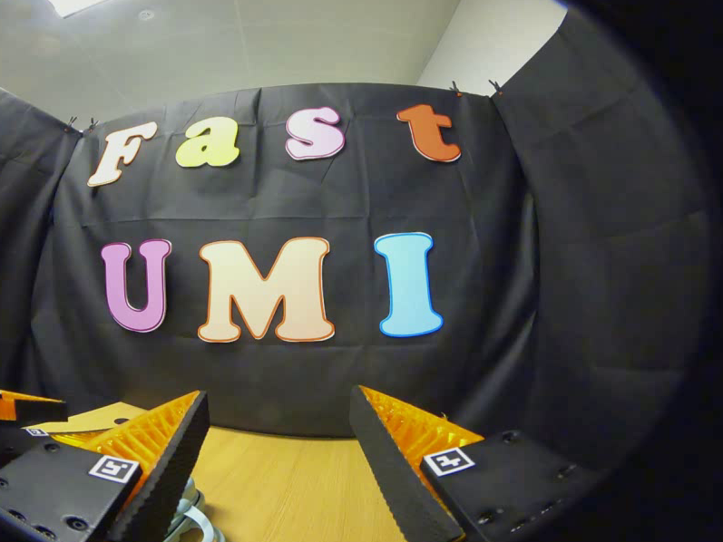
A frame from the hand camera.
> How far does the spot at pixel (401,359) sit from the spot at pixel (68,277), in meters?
Roughly 1.101 m.
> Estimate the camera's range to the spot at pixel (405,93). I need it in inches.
Roughly 37.8 in.
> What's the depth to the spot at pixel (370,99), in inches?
Roughly 36.7 in.
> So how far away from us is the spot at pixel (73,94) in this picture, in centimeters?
Roughly 123.6 cm.
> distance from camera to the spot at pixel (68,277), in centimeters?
Roughly 59.2 cm.
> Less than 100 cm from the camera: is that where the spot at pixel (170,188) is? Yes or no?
Yes.
